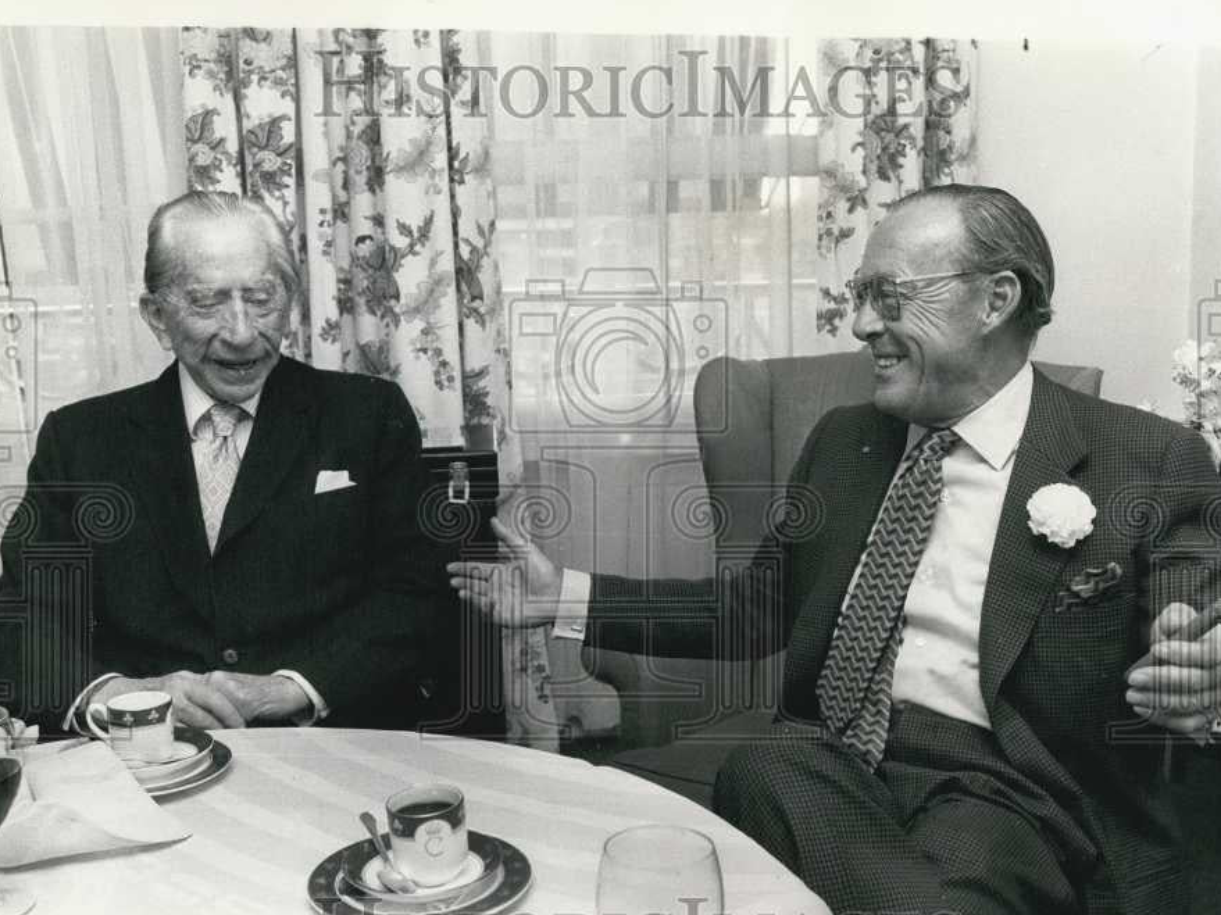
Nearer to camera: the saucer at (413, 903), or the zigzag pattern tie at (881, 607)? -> The saucer
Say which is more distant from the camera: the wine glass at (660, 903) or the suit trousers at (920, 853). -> The suit trousers
